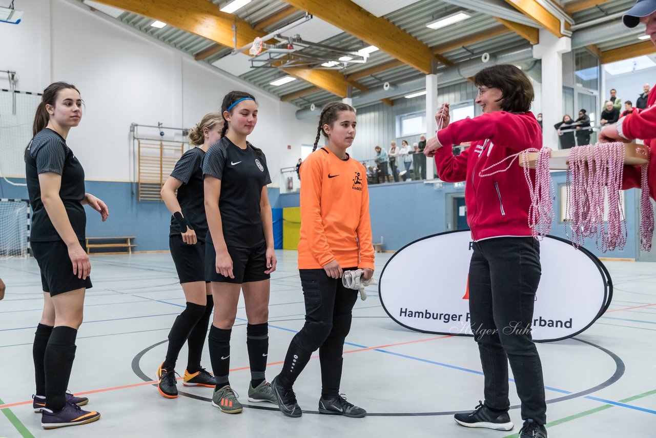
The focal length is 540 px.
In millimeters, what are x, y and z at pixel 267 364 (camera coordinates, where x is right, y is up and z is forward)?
(-415, -996, 3705)

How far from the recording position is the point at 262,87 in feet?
78.5

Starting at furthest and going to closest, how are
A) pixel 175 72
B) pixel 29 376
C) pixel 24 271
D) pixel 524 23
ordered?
pixel 175 72 → pixel 524 23 → pixel 24 271 → pixel 29 376

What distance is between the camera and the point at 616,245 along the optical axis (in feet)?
6.57

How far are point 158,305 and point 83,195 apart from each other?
4059mm

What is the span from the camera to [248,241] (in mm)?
2865

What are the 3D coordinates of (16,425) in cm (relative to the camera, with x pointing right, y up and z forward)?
(-148, -98, 257)

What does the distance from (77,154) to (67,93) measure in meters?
17.5

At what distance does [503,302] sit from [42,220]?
2.12m

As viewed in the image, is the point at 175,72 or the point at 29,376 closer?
the point at 29,376

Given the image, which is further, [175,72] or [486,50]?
[175,72]

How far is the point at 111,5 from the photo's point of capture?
16.2 metres

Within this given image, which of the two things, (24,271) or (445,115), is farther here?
(24,271)

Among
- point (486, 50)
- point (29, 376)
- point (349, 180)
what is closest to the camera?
point (349, 180)

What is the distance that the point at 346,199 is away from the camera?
2.77 m

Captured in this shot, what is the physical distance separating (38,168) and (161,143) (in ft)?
62.3

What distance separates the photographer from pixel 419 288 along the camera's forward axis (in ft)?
15.7

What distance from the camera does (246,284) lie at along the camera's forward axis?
2.91 meters

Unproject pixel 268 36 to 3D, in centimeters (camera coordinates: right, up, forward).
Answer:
(-186, 567, 1689)

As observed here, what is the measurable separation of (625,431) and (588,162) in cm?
136

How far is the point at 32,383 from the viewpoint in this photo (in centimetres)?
326

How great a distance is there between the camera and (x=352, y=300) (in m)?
2.82

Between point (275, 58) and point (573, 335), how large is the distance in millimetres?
15054
